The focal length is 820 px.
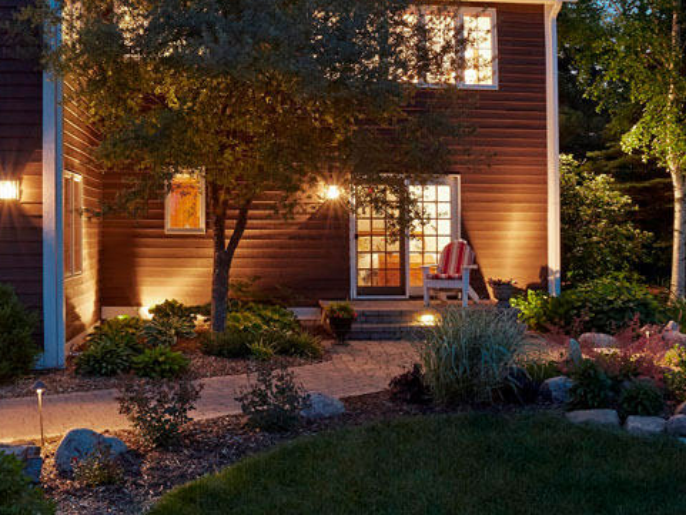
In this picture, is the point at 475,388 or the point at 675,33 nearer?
the point at 475,388

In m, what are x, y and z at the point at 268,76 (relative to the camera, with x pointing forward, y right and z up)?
(8.37, -0.78, 1.90)

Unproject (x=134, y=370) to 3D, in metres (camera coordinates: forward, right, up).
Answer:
(8.45, -2.16, -1.14)

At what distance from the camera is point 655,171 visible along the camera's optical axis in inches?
694

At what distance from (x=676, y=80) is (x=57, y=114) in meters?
9.51

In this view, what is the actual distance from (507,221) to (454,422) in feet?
24.2

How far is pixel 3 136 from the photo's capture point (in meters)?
8.70

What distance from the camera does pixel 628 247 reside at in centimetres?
1382

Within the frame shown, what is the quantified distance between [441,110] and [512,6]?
414 cm

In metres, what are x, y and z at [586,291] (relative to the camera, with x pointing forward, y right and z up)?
(11.62, 3.35, -0.44)

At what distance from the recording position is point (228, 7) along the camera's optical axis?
8201 millimetres

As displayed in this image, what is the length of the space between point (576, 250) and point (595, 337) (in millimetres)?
4011

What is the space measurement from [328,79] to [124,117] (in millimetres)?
2261

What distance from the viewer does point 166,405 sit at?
224 inches

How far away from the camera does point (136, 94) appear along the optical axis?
8.65 meters

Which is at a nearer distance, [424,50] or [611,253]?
[424,50]

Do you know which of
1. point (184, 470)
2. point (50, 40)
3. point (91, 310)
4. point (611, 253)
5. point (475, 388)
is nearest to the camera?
point (184, 470)

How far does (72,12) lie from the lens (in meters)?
8.40

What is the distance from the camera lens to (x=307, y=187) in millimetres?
10373

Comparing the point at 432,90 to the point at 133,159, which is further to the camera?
the point at 432,90

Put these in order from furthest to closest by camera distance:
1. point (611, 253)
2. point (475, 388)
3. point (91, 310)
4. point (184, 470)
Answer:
point (611, 253)
point (91, 310)
point (475, 388)
point (184, 470)

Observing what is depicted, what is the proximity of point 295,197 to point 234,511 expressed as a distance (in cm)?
583

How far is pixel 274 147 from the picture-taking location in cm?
876
